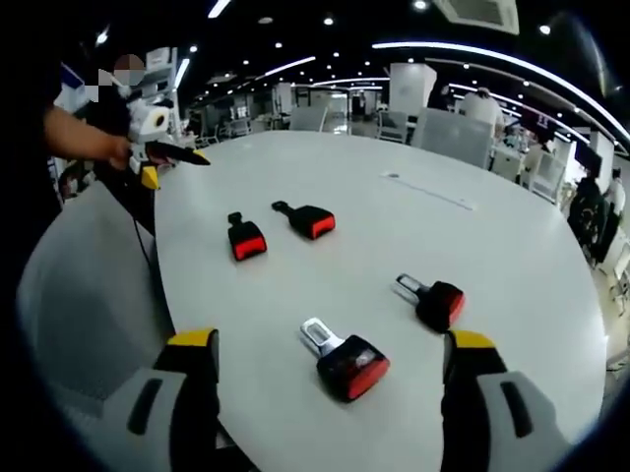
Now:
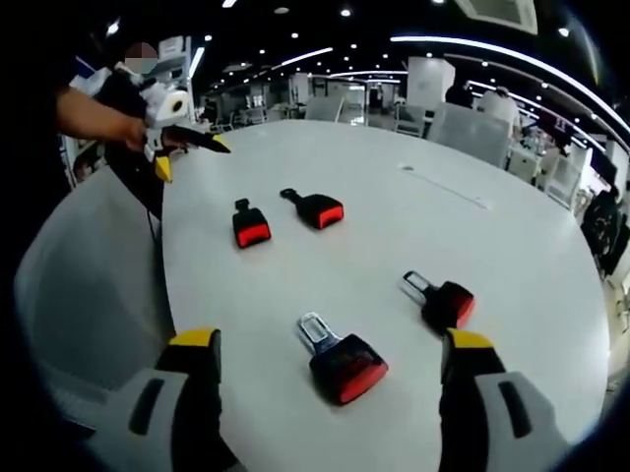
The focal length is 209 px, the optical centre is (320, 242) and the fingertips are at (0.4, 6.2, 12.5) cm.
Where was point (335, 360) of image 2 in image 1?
[340, 360]
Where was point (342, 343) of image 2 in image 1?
[344, 344]
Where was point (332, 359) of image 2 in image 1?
[337, 360]
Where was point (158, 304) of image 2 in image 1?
[158, 319]
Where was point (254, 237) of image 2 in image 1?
[251, 249]
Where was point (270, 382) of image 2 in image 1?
[278, 385]
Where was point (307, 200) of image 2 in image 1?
[299, 211]
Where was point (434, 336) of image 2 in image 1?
[430, 333]
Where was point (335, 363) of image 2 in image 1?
[340, 363]
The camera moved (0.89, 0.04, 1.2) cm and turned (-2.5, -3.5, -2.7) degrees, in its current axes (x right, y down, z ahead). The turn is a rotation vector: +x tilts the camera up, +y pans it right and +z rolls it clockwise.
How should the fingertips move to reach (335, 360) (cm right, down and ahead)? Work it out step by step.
In image 1: (340, 360)
Lens distortion: large, but it mostly cancels out here
Without the rotation = (340, 360) rotated by (2.5, 3.5, 2.7) degrees = (347, 350)
Disparity in x = 347 - 335 = 12 px
Pixels from centre = 347 - 320 = 27 px
Depth = (focal length * move right - pixels from centre * move ahead) / disparity = (209 * 0.89 - 27 * 1.2) / 12 = (186.01 - 32.4) / 12 = 153.61 / 12 = 12.8 cm
Right of the camera: about 1.0 cm
Down from the camera: about 8.2 cm
From the fingertips = (right, down, depth) - fingertips = (1.0, 8.2, 12.8) - (0.4, 6.2, 12.5) = (0.6, 2.0, 0.3) cm
Between the fingers? no
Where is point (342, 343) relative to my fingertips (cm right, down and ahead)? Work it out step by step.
In image 1: (344, 344)
Lens distortion: small
Without the rotation = (344, 344) rotated by (2.5, 3.5, 2.7) degrees = (352, 335)
Disparity in x = 352 - 342 = 10 px
Pixels from centre = 352 - 320 = 32 px
Depth = (focal length * move right - pixels from centre * move ahead) / disparity = (209 * 0.89 - 32 * 1.2) / 10 = (186.01 - 38.4) / 10 = 147.61 / 10 = 14.8 cm
Right of the camera: about 1.6 cm
Down from the camera: about 7.9 cm
From the fingertips = (right, down, depth) - fingertips = (1.6, 7.9, 14.8) - (0.4, 6.2, 12.5) = (1.2, 1.7, 2.3) cm
Between the fingers? no
